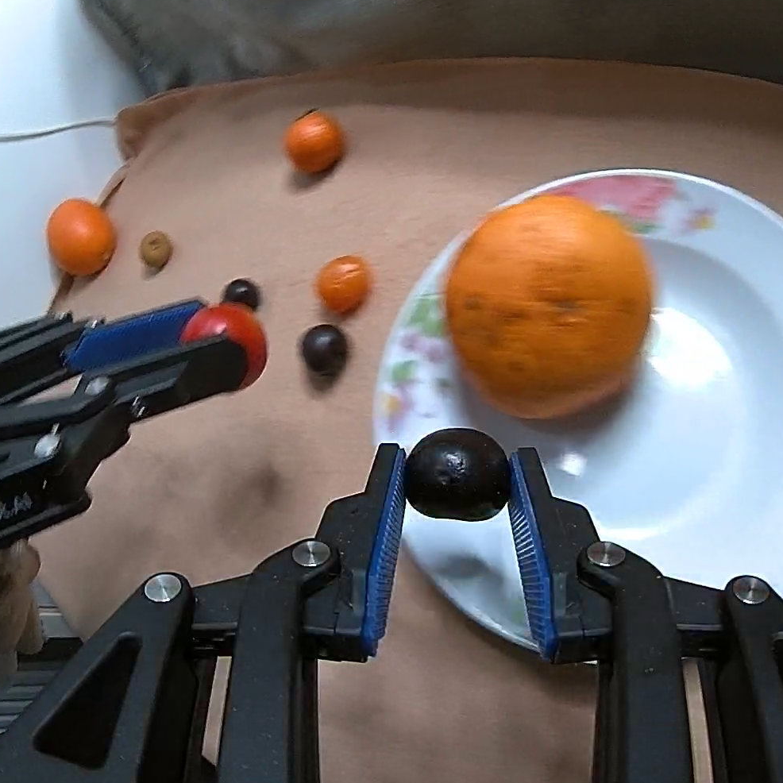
Which is physically smaller: the orange at (547, 296), or the dark fruit at (458, 468)?
=> the dark fruit
Up or down in the image: which way must the dark fruit at (458, 468) move to reach the orange at (547, 296)?
=> up
If the robot picked up the floral white plate at (732, 460), would it need to carry it left or right to reach the orange at (547, 296)?
=> left
Given the dark fruit at (458, 468), is the floral white plate at (732, 460) left or right of it in the image?
=> right
To be placed on the orange at (547, 296), does the floral white plate at (732, 460) have to go down or up in the frame?
=> up
